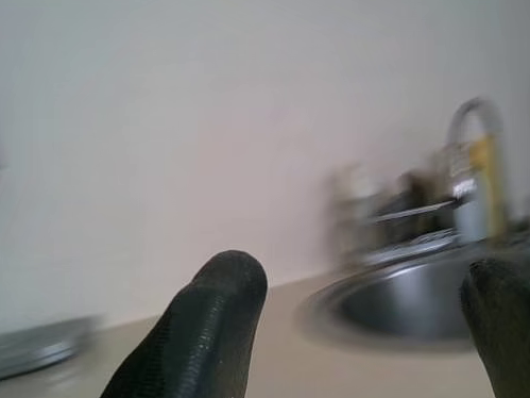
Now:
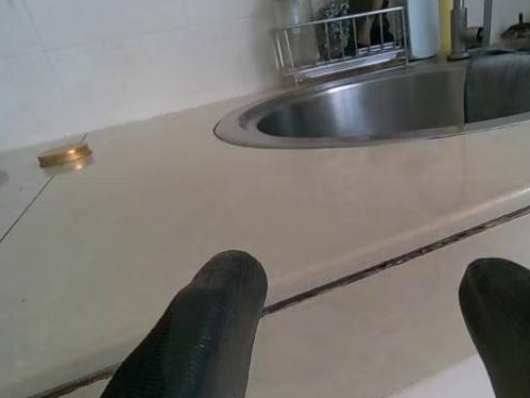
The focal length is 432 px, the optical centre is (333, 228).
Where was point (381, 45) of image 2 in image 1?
[437, 232]
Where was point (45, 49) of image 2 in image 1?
[153, 243]
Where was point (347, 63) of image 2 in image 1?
[406, 249]
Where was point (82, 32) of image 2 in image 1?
[184, 229]
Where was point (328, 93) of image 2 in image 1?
[390, 277]
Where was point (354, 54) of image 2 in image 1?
[411, 242]
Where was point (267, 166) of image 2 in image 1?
[359, 370]
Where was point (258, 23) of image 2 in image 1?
[328, 217]
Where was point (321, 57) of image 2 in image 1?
[382, 245]
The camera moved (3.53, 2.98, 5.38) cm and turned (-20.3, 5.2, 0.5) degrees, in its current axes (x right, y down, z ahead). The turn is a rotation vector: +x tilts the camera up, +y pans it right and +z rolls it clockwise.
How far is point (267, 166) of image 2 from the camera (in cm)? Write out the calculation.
Match in image 1: (359, 370)
Lens distortion: small
Without the rotation = (359, 370) rotated by (20.3, -5.2, -0.5) degrees = (320, 212)
Disparity in x = 320 - 267 = 53 px
Pixels from centre = 320 - 333 = -13 px
Depth = (focal length * move right - pixels from centre * move ahead) / disparity = (432 * 3.53 - (-13) * 5.38) / 53 = (1524.96 - (-69.94)) / 53 = 1594.9 / 53 = 30.1 cm
